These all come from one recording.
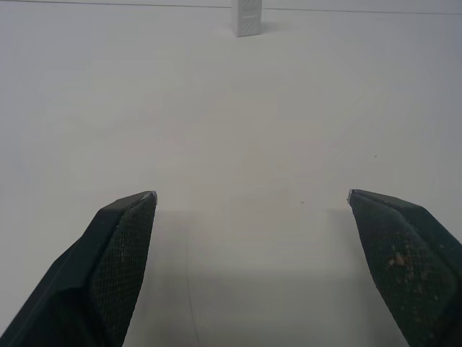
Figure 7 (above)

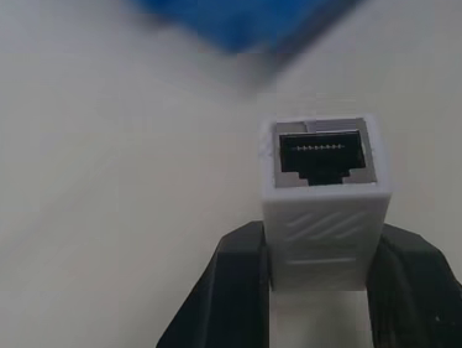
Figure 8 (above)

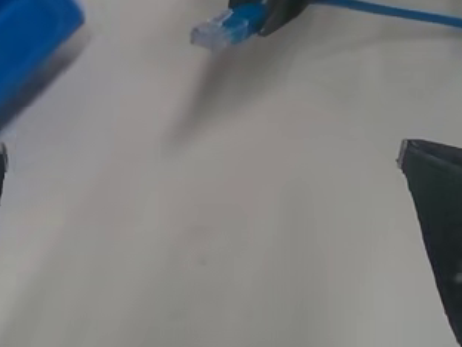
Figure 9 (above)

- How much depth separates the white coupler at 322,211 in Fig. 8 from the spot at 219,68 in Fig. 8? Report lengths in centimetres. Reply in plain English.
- 8.5 centimetres behind.
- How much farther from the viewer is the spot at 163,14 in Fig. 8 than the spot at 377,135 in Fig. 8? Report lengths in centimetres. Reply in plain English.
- By about 8.9 centimetres.
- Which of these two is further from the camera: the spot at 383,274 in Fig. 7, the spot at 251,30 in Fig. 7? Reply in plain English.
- The spot at 251,30 in Fig. 7, by depth.
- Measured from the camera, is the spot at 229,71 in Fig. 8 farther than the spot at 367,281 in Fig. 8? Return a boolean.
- true
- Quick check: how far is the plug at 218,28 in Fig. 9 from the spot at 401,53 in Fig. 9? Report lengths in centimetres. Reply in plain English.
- They're about 14.1 centimetres apart.
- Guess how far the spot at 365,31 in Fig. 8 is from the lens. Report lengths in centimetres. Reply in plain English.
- 17.3 centimetres, roughly.
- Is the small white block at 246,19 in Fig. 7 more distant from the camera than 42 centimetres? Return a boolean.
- false
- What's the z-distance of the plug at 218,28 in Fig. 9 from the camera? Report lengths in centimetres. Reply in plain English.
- The depth is 20.0 centimetres.
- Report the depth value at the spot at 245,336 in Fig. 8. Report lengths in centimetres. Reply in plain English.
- 6.4 centimetres from the camera.
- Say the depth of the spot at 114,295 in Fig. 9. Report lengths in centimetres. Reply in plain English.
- Roughly 20.7 centimetres from the viewpoint.
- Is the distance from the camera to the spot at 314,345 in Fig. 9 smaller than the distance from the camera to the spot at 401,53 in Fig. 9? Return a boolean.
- true
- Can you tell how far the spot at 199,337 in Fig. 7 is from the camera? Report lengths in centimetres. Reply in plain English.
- The spot at 199,337 in Fig. 7 sits about 9.1 centimetres away.
